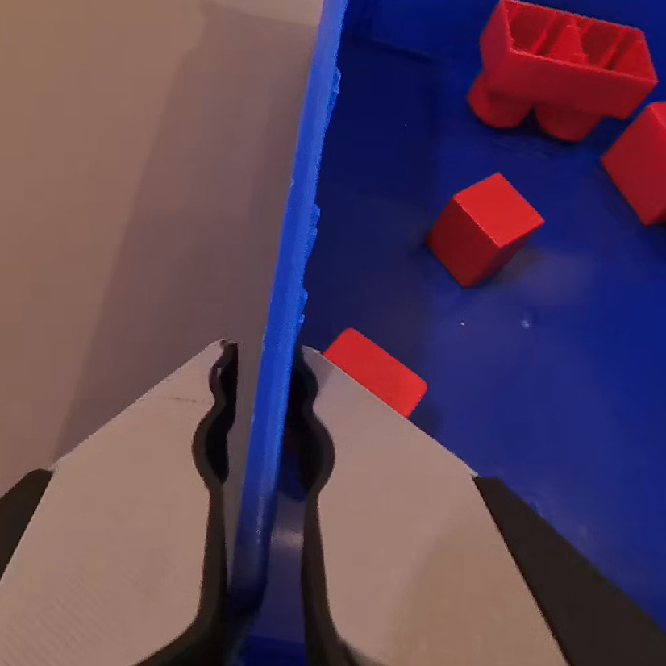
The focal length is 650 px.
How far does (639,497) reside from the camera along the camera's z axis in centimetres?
23.4

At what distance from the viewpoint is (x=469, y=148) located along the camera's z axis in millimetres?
299

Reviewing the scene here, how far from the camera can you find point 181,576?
0.074 meters

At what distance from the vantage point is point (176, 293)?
0.220m

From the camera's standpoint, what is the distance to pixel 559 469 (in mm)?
230

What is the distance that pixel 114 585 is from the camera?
71mm

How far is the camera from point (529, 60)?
27.5 cm

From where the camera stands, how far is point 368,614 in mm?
71

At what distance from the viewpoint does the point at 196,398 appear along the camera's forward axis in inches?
4.31
